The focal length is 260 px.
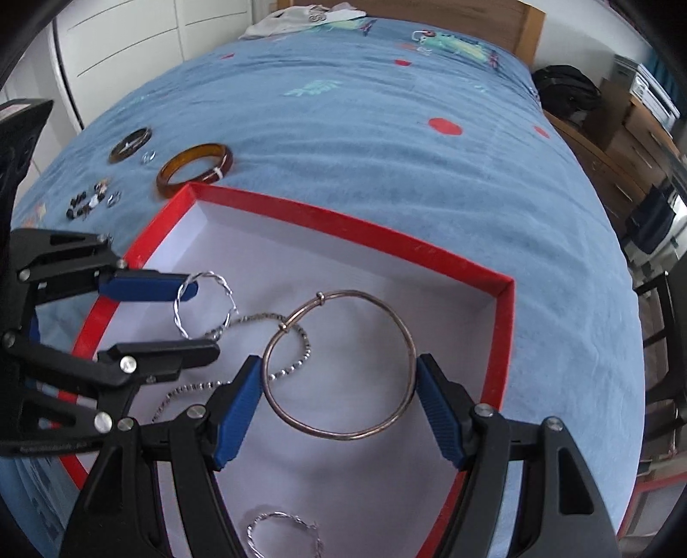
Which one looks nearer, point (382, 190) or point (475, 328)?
point (475, 328)

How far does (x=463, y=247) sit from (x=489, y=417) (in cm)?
11.9

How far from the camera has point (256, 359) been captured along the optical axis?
0.358 ft

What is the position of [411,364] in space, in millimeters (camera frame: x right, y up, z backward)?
(32, -34, -113)

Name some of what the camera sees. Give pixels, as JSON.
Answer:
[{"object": "thin bangle", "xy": [339, 365]}]

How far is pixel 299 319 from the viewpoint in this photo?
0.413 ft

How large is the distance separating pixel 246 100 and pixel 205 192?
24.4 centimetres

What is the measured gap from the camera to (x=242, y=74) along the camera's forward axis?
0.360 m

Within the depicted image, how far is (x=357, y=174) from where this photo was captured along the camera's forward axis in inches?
7.55

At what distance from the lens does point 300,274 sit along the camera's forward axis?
14.7cm

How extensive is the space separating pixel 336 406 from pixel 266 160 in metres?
0.196

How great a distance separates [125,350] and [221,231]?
10.5cm

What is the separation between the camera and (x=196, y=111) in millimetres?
270

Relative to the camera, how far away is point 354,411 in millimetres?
113

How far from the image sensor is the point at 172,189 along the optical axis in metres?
0.176

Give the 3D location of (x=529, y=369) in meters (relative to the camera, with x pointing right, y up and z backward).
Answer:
(0.108, -0.046, -0.116)

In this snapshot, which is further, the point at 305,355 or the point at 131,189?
the point at 131,189

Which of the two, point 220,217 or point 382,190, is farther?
point 382,190
